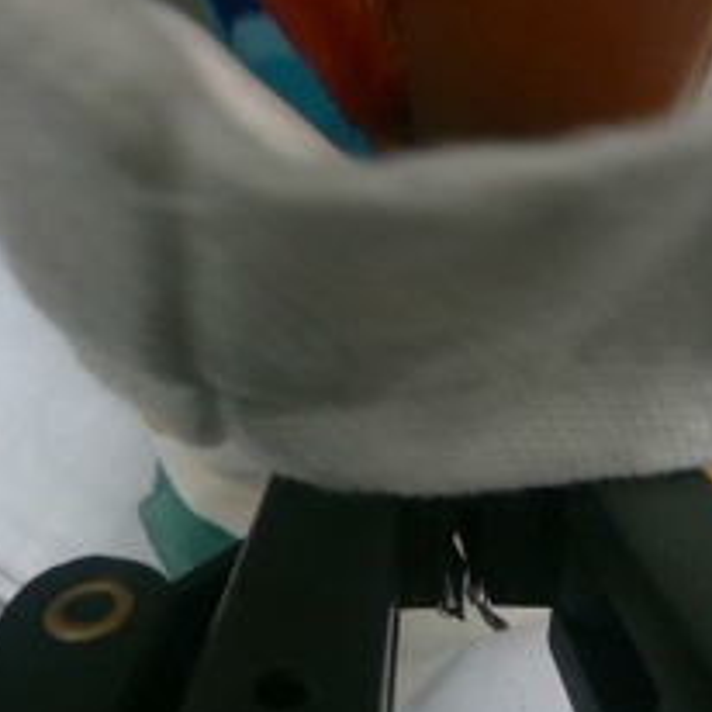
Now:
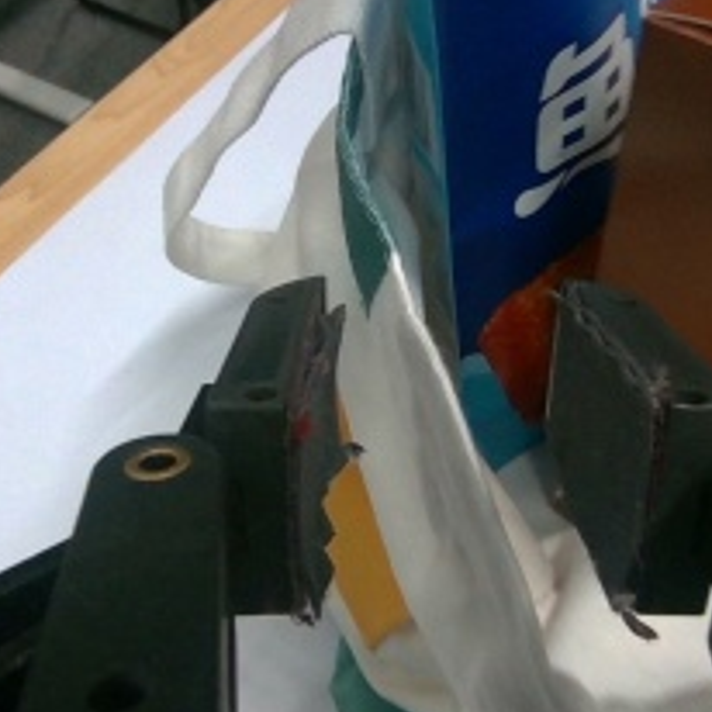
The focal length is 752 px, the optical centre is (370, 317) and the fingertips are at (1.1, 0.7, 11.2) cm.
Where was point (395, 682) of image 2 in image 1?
[207, 492]
